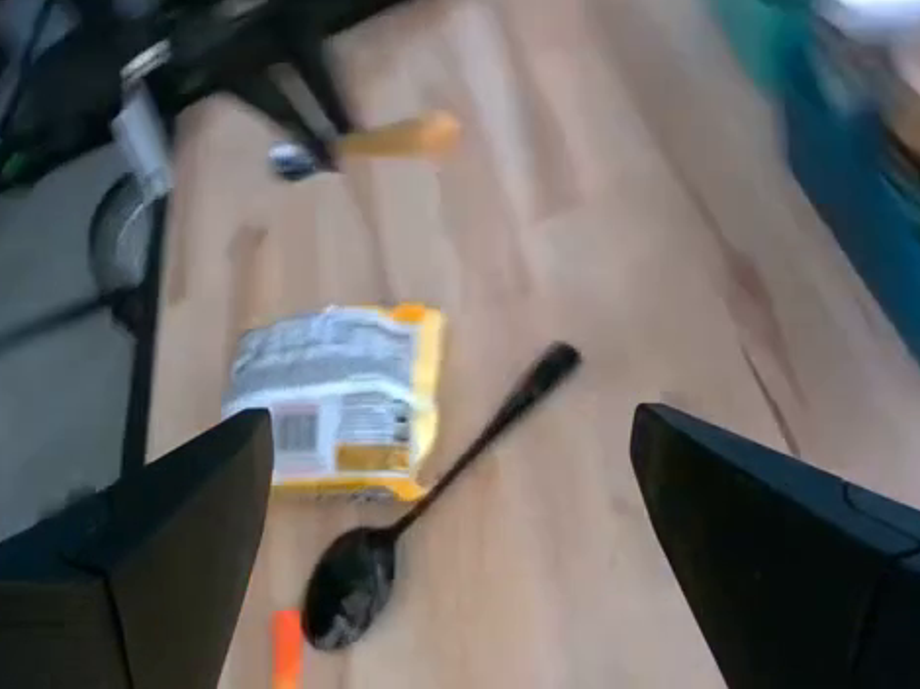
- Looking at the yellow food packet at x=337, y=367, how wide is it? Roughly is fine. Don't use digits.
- Five inches.
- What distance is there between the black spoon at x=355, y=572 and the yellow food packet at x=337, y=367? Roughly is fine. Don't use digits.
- Four inches.
